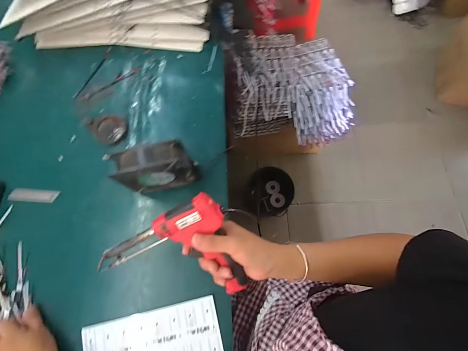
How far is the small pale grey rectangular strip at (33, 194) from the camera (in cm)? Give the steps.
Edges: (9, 194), (57, 196)
True size ≈ 9.7 cm
Apparent size = √((57 - 9)² + (196 - 194)²) = 48 px
Focal length ≈ 250 px
Depth = focal length × true size / apparent size = 250 × 9.7 / 48 = 50.5 cm
